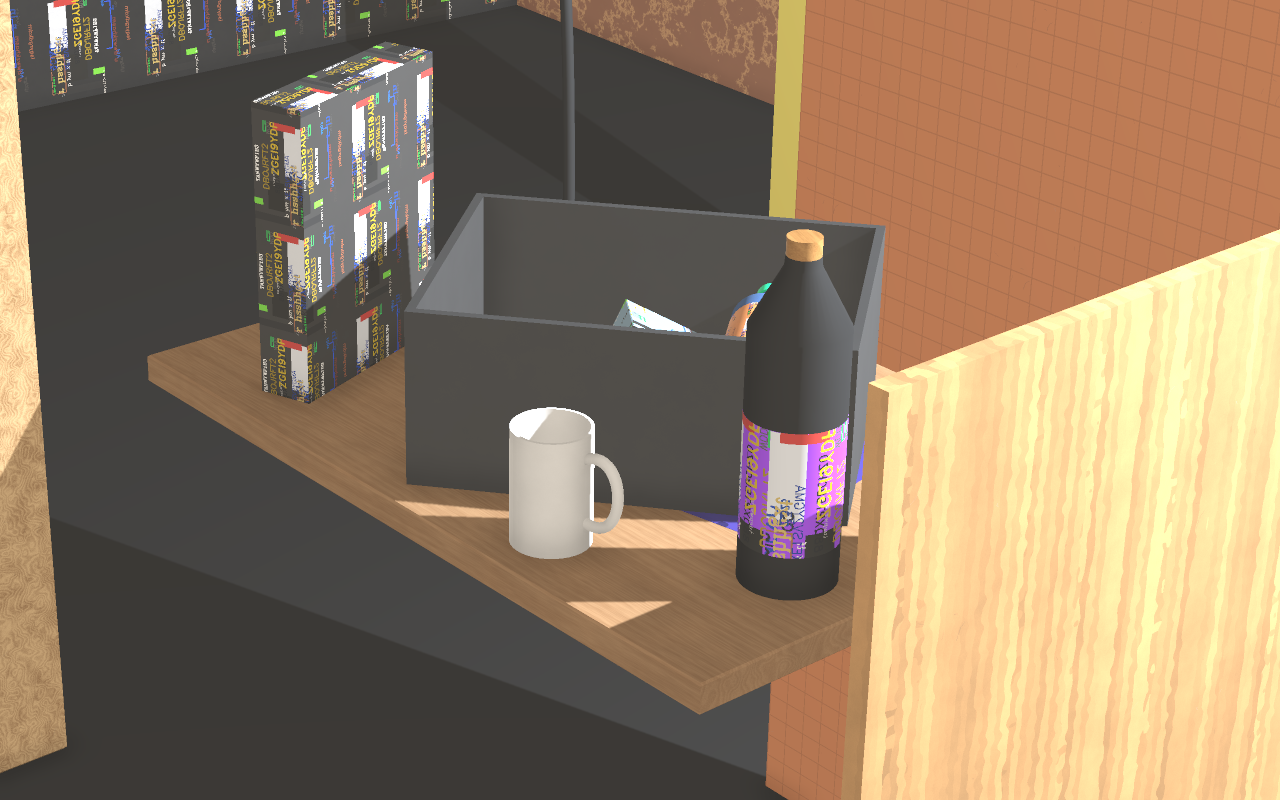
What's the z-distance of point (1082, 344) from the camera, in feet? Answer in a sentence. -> As far as I can tell, point (1082, 344) is 6.6 feet from the camera.
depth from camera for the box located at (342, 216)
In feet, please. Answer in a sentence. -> Relative to the camera, the box located at (342, 216) sits at a depth of 8.4 feet.
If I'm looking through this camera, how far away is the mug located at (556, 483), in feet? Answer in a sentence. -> Along the camera's viewing axis, the mug located at (556, 483) is 7.5 feet out.
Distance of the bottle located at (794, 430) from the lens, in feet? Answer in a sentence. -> From the viewpoint of this photo, the bottle located at (794, 430) is 7.2 feet away.
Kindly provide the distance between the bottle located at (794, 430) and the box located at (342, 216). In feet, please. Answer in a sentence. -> Measured point to point, the bottle located at (794, 430) and the box located at (342, 216) are 1.9 feet apart.
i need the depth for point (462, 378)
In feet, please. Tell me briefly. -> Looking through the camera, point (462, 378) is about 7.9 feet away.
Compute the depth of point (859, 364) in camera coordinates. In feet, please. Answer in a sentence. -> As far as I can tell, point (859, 364) is 7.7 feet from the camera.
